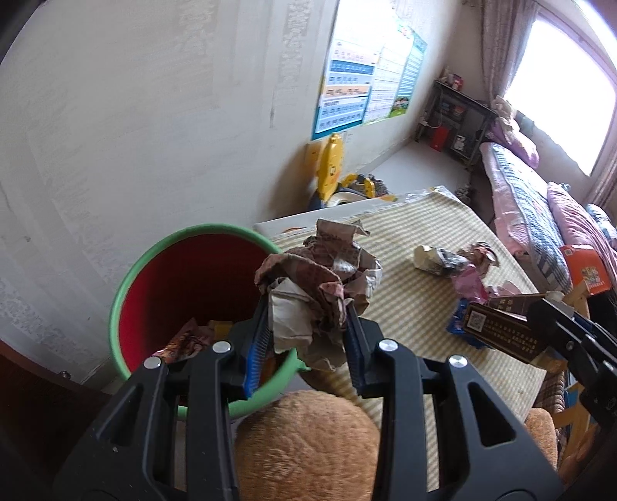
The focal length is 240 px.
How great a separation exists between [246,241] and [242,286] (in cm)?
8.4

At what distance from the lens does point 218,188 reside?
0.526 meters

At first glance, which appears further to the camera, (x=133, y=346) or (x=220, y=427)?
(x=133, y=346)

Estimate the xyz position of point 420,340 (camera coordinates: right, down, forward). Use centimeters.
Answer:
(15.1, 13.1, 27.1)

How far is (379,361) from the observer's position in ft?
0.236

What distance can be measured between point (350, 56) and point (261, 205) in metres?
0.584

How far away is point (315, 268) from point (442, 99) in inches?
107.75

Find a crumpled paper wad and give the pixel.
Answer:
(320, 285)

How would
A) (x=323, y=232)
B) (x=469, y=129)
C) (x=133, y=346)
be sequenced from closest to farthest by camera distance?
(x=323, y=232) < (x=133, y=346) < (x=469, y=129)

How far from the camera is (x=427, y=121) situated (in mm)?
2022

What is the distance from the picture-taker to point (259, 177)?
63.1cm

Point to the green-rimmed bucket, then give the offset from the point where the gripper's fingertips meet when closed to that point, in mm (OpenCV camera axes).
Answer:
[127, 277], offset (-231, 11, 110)

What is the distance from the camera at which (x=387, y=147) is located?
4.949 ft

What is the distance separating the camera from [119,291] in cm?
22.4

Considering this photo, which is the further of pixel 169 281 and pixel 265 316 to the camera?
pixel 169 281

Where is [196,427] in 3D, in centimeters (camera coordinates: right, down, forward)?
(-2.8, 4.6, 4.1)

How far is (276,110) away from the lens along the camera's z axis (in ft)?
1.709

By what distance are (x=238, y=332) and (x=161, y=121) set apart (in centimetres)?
39.2

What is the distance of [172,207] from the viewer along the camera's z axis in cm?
43.8
